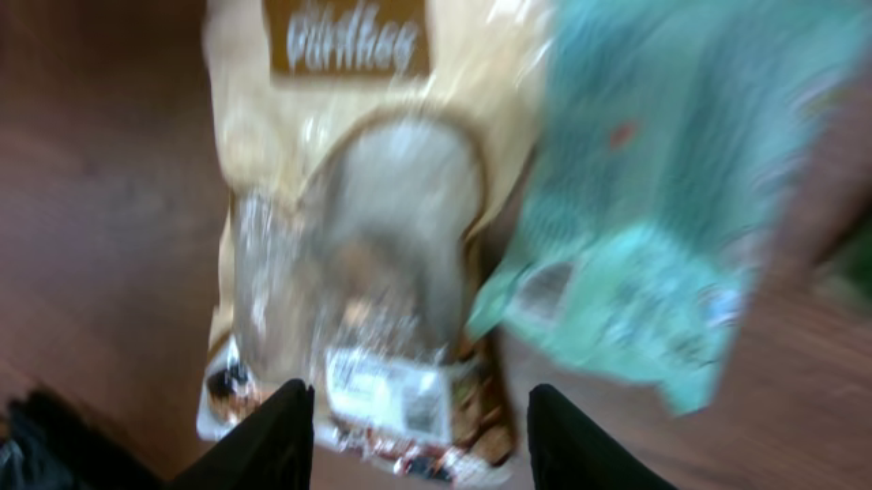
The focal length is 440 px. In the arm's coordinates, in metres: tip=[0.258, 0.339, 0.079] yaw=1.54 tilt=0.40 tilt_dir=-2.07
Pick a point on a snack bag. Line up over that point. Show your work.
Snack bag: pixel (374, 90)
Spot straight below the gripper: (500, 299)
Gap right in the image ~ -0.056 m
Gap up in the image ~ 0.072 m
Image right, in the arm's axes = (cos(yaw), sin(yaw)) = (cos(1.54), sin(1.54)) = (0.031, 1.000)
Image up, in the arm's axes = (-sin(yaw), cos(yaw)) = (-1.000, 0.031)
Move = gap right * image right + gap up * image up = -0.056 * (0.031, 1.000) + 0.072 * (-1.000, 0.031) = (-0.074, -0.054) m
New position = tip + move = (0.258, 0.339) + (-0.074, -0.054) = (0.184, 0.285) m
Length of the move = sqrt((-0.074)**2 + (-0.054)**2) = 0.092 m
Lined up before moving (within 0.02 m)? 0.092 >= 0.02, so no
